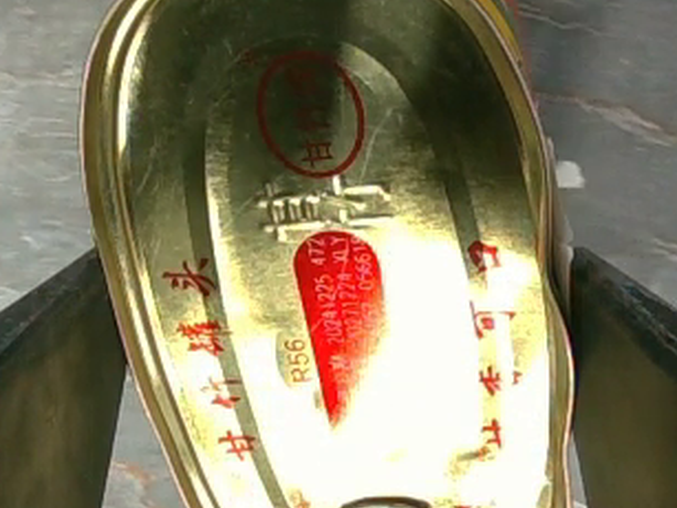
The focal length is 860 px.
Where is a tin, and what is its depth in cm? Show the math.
Pixel: (318, 162)
Opposite edges: (122, 331), (559, 216)
Apparent size = √((559 − 122)² + (331 − 216)²) = 452 px
True size ≈ 6.8 cm
Distance = focal length × true size / apparent size = 860 × 6.8 / 452 = 12.9 cm
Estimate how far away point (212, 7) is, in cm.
11.7
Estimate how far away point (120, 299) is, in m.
0.13
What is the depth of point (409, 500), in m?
0.14
